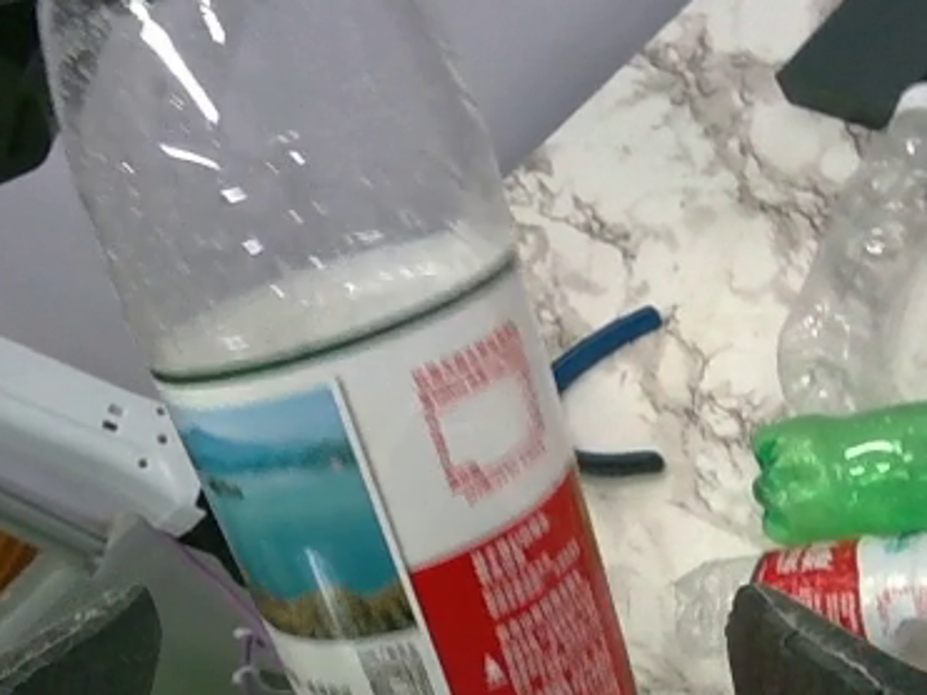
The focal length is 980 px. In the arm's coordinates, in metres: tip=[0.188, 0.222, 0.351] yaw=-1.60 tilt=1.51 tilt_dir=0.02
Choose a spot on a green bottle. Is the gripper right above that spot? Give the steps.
Green bottle: at (910, 468)
Going straight down, the gripper lands at: (439, 605)
Offset right in the image: about 0.042 m
Offset up in the image: about 0.177 m
Image right, in the arm's axes = (cos(yaw), sin(yaw)) = (cos(-1.60), sin(-1.60)) = (-0.029, -1.000)
Image up, in the arm's axes = (-sin(yaw), cos(yaw)) = (1.000, -0.029)
Move = offset right * image right + offset up * image up = 0.042 * (-0.029, -1.000) + 0.177 * (1.000, -0.029) = (0.176, -0.047) m
Target = tip + move = (0.188, 0.222) + (0.176, -0.047) = (0.364, 0.175) m
Distance to move = sqrt(0.176^2 + (-0.047)^2) = 0.182 m
Lined up (within 0.02 m)? 0.182 >= 0.02, so no
